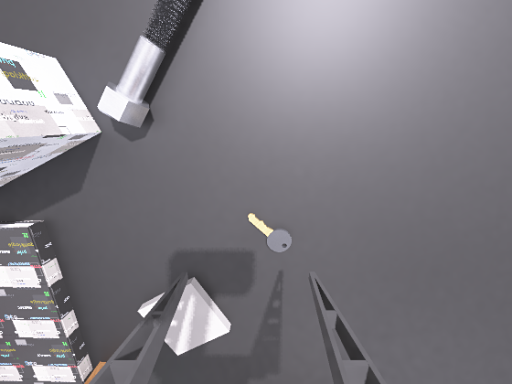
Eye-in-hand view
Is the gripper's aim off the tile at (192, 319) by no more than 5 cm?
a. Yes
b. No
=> b
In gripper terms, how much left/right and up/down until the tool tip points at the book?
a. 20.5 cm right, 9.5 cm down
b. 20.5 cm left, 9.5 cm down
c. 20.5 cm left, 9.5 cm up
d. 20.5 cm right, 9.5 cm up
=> b
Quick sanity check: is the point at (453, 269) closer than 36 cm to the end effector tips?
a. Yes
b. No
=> a
